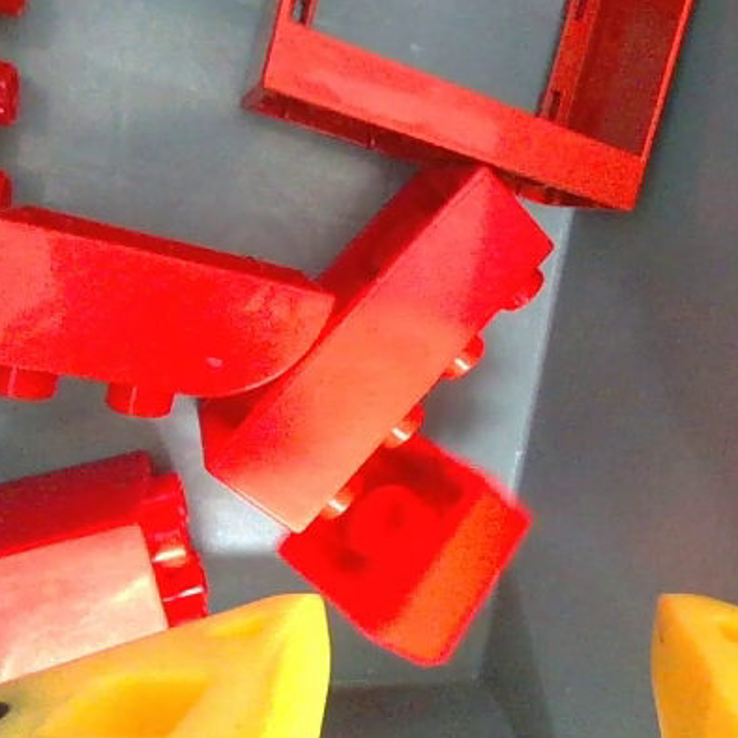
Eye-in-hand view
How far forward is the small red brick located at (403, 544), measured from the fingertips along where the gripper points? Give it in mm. 28 mm
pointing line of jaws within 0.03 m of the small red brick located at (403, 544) Yes
